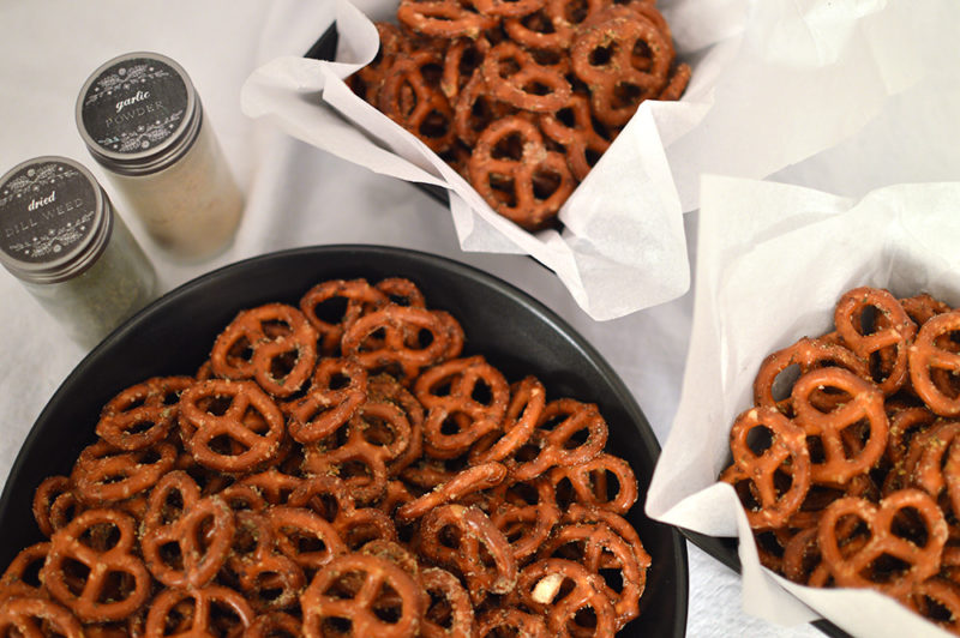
1. Judge whether the spice jar located at (161, 154) lies more than 100 cm away from the camera.
No.
2. Camera-wise, the point at (256, 458) or the point at (35, 368), which is closer?
The point at (256, 458).
3. Estimate depth: the point at (347, 216).
63.1 cm.
4. depth of the jar lid located at (138, 113)
54.3 cm.
5. What's the depth to the pretzel located at (883, 541)?
48.6 cm.
6. Guess how far the point at (403, 79) is from the lens.
58.4 cm.
